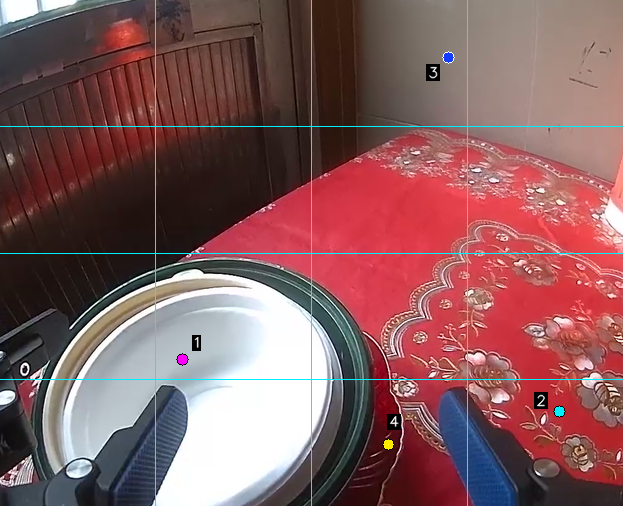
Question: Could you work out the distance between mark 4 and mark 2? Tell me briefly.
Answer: 5.7 in or so.

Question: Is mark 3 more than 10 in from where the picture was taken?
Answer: yep

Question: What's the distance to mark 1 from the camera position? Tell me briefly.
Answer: I'd say 7.7 in.

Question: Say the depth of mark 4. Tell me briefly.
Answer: Around 5.9 in.

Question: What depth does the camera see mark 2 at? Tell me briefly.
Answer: Roughly 7.9 in from the viewpoint.

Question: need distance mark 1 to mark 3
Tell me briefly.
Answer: About 26.9 in, straight-line.

